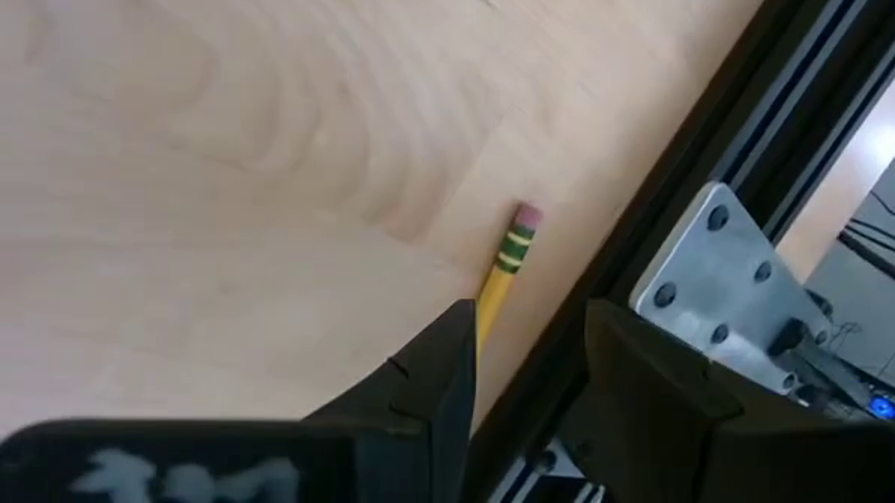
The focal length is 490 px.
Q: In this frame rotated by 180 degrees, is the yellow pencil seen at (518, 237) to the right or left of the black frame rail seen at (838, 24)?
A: right
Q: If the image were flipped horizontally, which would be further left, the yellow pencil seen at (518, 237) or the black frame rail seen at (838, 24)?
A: the black frame rail
